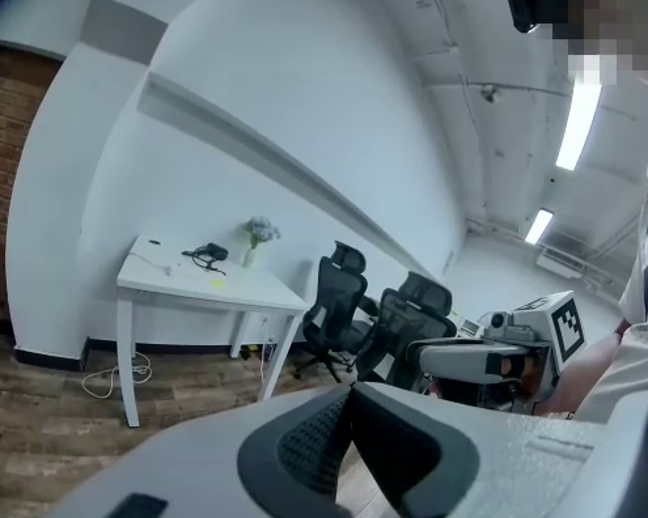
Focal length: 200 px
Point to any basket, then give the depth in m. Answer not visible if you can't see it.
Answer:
not visible
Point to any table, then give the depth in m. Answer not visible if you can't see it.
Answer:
column 242, row 293, 0.82 m
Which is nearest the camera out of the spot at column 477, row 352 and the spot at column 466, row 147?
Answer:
the spot at column 477, row 352
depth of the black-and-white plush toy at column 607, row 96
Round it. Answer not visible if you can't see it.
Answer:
not visible
